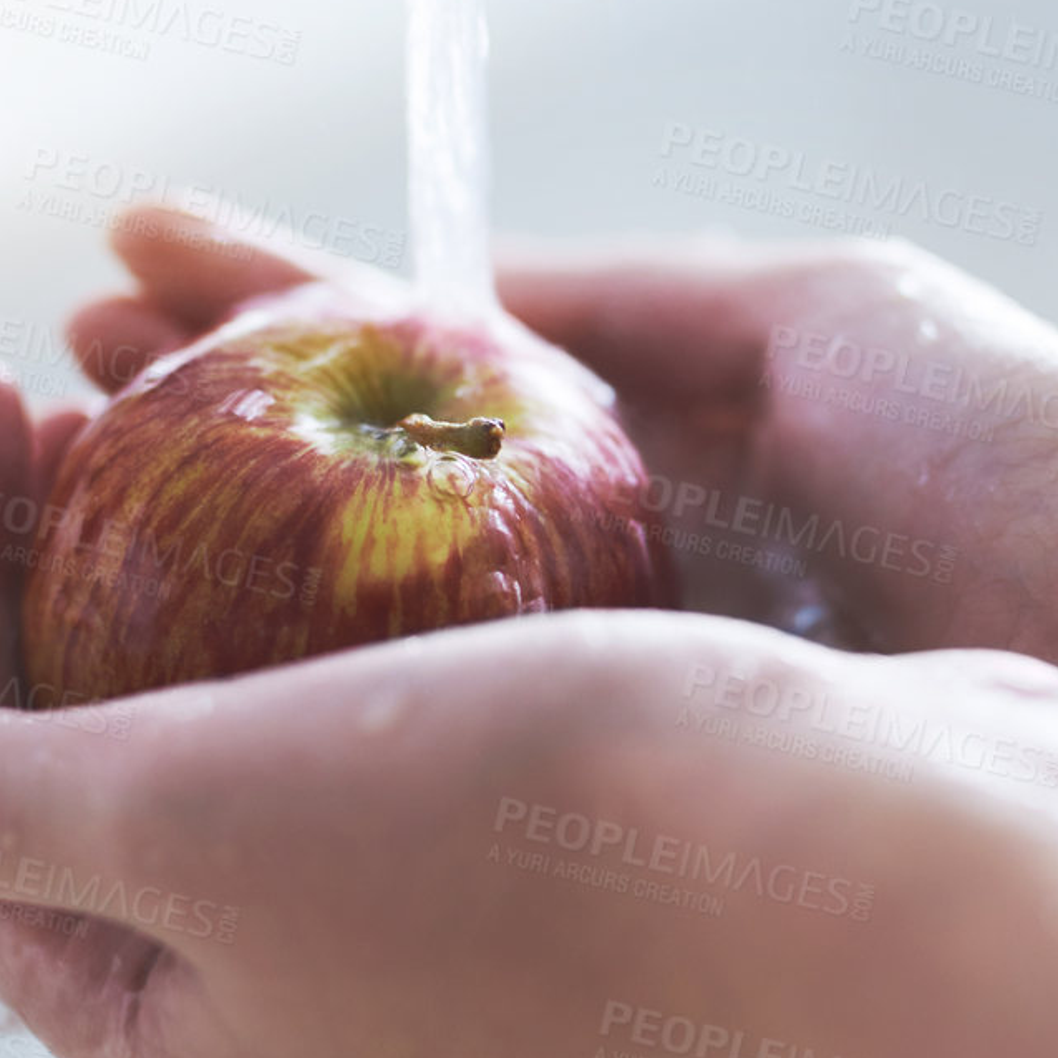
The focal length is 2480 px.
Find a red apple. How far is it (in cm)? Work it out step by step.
Position in the image: (329, 498)
Endpoints: (37, 561), (622, 435)
Span in pixels = √((622 − 37)² + (561 − 435)²) = 598 px
Physical span ≈ 7.0 cm
Depth = focal length × physical span ÷ span in pixels = 2480 × 7.0 ÷ 598 = 29.0 cm
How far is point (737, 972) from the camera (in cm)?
24.8
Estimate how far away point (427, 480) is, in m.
0.284
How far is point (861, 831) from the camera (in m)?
0.241
